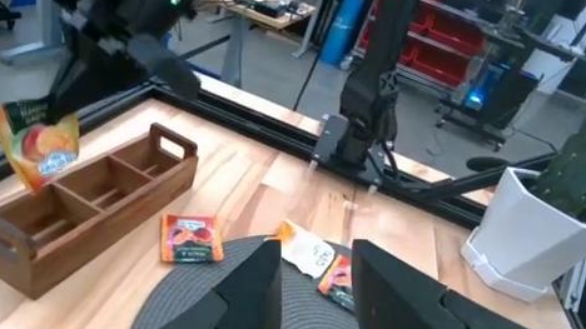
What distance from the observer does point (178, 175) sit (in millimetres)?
489

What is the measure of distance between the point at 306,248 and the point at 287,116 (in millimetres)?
382

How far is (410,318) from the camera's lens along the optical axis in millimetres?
67

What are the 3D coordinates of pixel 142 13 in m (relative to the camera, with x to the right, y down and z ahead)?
(-0.116, -0.116, 0.313)

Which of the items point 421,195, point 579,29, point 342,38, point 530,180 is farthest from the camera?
point 342,38

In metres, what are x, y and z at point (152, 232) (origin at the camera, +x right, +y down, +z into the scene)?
(-0.159, 0.076, 0.447)

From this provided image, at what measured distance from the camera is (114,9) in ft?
1.017

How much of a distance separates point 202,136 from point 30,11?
3221 mm

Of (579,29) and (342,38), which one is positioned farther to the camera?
(342,38)

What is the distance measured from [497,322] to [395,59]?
578 mm

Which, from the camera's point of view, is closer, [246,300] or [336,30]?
[246,300]

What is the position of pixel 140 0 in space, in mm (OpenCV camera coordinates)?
(-116, -124, 311)

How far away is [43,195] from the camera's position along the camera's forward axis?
0.384 m

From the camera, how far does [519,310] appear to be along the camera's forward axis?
0.542m

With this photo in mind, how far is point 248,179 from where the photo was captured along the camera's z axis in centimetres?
59.9

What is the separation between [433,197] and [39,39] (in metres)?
3.004

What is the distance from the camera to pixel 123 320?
0.344 metres

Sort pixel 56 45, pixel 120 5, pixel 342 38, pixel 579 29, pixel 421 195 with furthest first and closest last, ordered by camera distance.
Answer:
1. pixel 342 38
2. pixel 579 29
3. pixel 56 45
4. pixel 421 195
5. pixel 120 5

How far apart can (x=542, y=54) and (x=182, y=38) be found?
3.160m

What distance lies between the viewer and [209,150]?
63.2cm

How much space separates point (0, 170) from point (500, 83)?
4.149m

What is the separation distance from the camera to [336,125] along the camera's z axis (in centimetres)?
72.6

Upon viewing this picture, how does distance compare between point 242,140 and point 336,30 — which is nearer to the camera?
point 242,140
